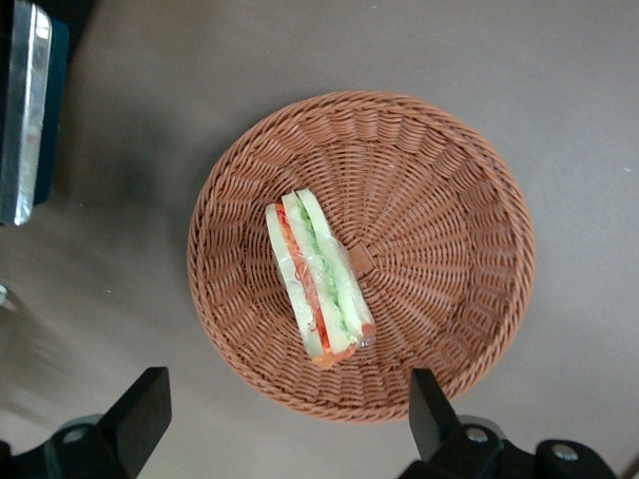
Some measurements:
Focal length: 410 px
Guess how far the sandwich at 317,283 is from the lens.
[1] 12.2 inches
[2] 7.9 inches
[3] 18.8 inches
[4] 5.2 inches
[1] 12.2 inches
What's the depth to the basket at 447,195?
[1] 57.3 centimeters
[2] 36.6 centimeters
[2] 36.6 centimeters
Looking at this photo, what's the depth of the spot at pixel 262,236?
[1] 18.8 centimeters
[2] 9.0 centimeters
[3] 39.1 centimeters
[3] 39.1 centimeters
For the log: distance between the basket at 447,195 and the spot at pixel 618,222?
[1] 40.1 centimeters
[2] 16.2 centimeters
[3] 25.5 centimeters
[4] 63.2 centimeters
[2] 16.2 centimeters
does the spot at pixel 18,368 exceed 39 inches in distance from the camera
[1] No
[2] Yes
[1] No
